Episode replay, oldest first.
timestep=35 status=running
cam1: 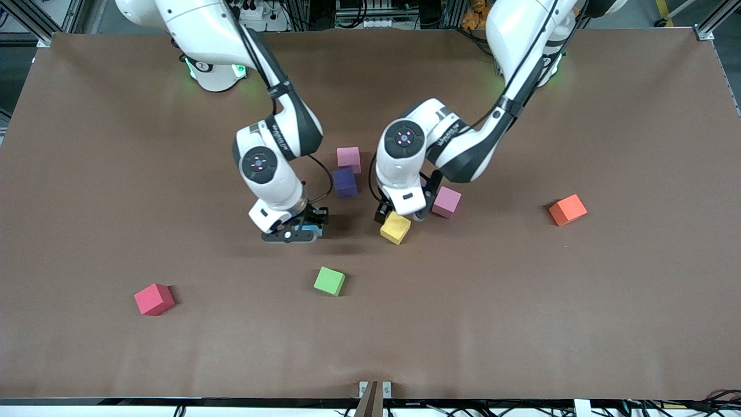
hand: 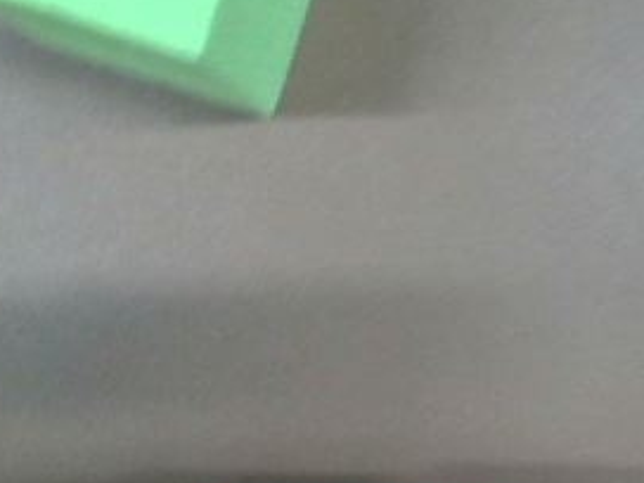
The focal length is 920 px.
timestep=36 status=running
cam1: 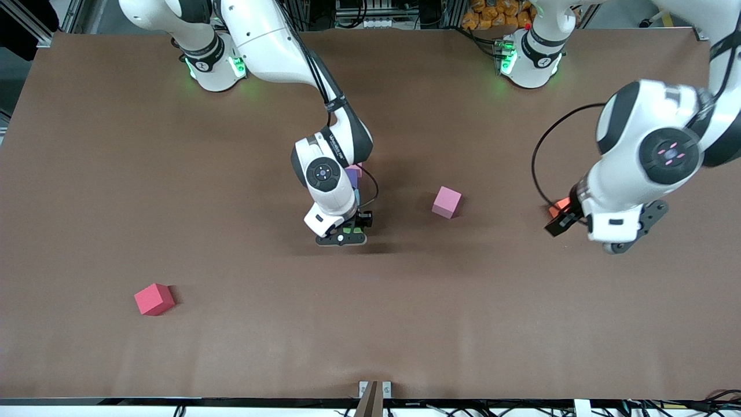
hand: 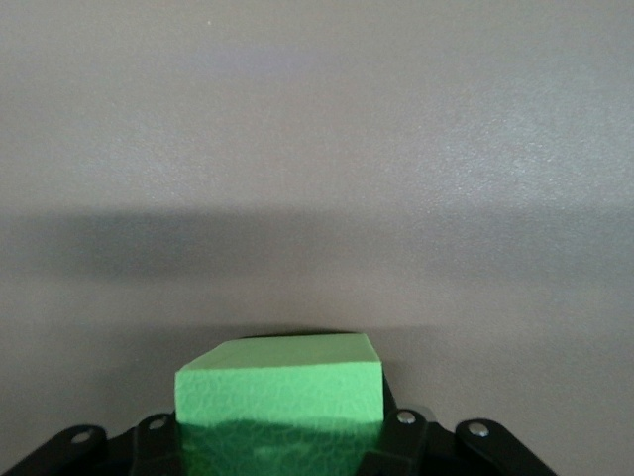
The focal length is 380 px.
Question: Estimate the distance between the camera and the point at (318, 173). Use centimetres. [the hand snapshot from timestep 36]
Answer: 16.2 cm

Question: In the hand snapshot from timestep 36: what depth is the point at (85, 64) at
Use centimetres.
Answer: 16.7 cm

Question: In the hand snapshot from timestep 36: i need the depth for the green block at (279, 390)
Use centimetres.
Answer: 10.6 cm

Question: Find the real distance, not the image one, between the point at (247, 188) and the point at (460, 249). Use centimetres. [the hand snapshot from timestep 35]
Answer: 5.5 cm

